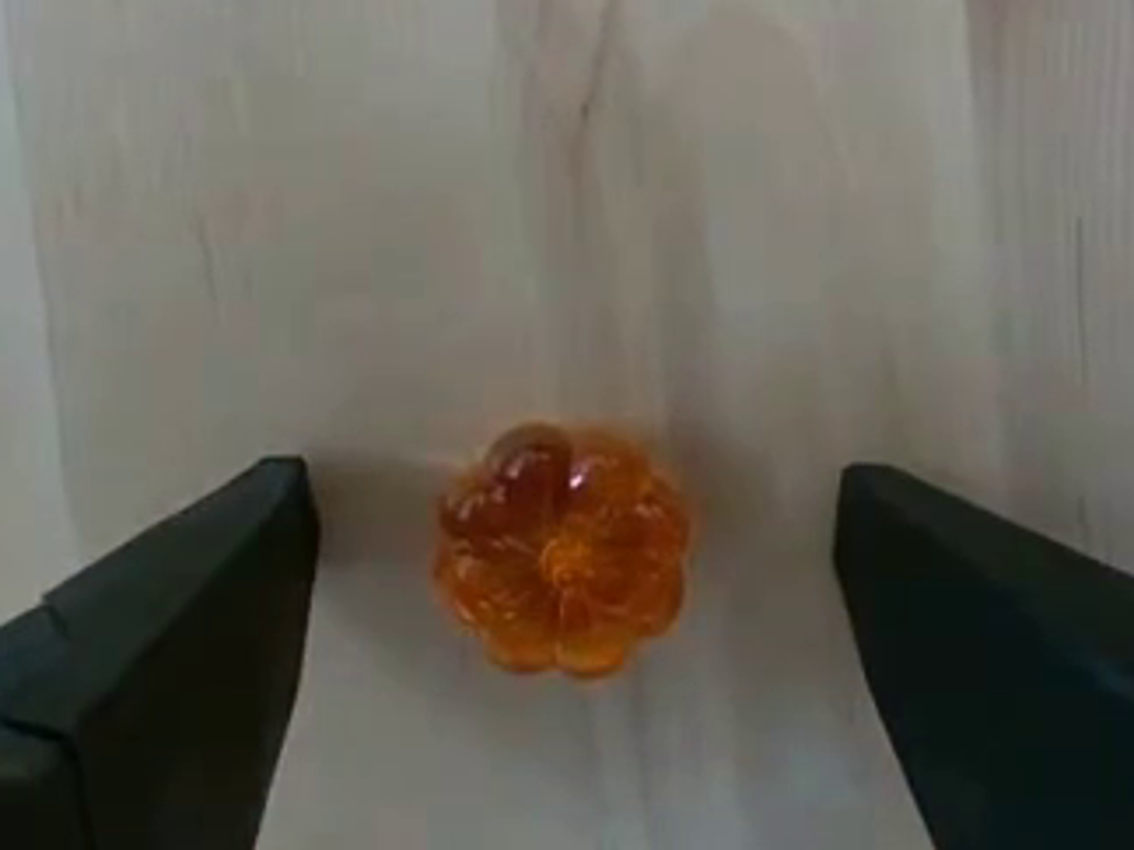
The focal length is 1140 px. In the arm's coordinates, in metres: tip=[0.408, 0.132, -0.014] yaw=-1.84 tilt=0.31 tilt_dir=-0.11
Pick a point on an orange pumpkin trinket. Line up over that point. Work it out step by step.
Orange pumpkin trinket: at (565, 522)
Going straight down, the gripper lands at: (594, 521)
Offset right in the image ≈ -0.003 m
Offset up in the image ≈ 0.002 m
Image right, in the arm's axes = (cos(yaw), sin(yaw)) = (cos(-1.84), sin(-1.84)) = (-0.266, -0.964)
Image up, in the arm's axes = (-sin(yaw), cos(yaw)) = (0.964, -0.266)
Move = offset right × image right + offset up × image up = -0.003 × (-0.266, -0.964) + 0.002 × (0.964, -0.266) = (0.003, 0.002) m
Goal = tip + move = (0.408, 0.132) + (0.003, 0.002) = (0.411, 0.134) m
Length of the move = √(0.003² + 0.002²) = 0.004 m
Lined up to begin with (within 0.02 m)? 0.004 < 0.02, so yes
